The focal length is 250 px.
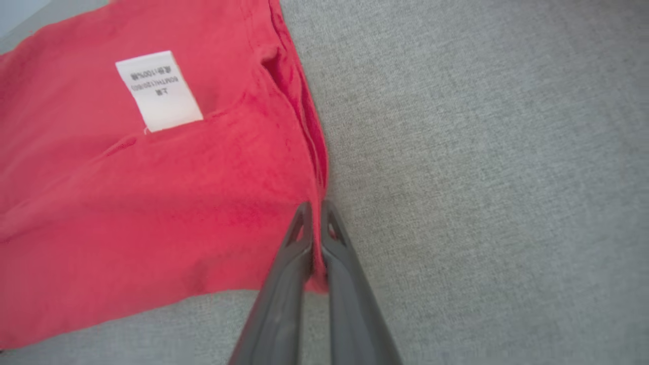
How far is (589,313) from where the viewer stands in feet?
0.307

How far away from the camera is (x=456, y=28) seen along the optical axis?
0.122 m

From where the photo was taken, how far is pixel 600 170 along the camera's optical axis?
0.329 feet

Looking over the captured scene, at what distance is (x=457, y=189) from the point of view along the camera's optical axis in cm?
10.9

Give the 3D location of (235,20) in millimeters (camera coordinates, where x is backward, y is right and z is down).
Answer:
(-147, -53, -108)

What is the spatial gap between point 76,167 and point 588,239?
26.2 centimetres

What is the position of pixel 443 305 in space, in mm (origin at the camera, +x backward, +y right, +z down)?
(-103, 50, 43)

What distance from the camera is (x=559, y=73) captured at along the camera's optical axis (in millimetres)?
109

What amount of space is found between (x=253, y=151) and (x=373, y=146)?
0.060 meters

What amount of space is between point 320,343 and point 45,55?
26.7 cm

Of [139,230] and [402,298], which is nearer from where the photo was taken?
[402,298]

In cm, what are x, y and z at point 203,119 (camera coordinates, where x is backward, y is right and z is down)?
(-13.2, -6.4, -4.3)

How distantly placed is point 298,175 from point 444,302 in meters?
0.084

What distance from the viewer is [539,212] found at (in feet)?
0.335

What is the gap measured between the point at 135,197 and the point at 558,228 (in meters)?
0.197

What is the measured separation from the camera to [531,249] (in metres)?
0.101

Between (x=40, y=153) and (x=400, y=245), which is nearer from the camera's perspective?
(x=400, y=245)

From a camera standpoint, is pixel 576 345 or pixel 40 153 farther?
pixel 40 153

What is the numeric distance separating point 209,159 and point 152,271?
6.6cm

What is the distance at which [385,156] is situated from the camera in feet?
0.382

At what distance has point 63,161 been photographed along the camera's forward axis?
0.483 ft
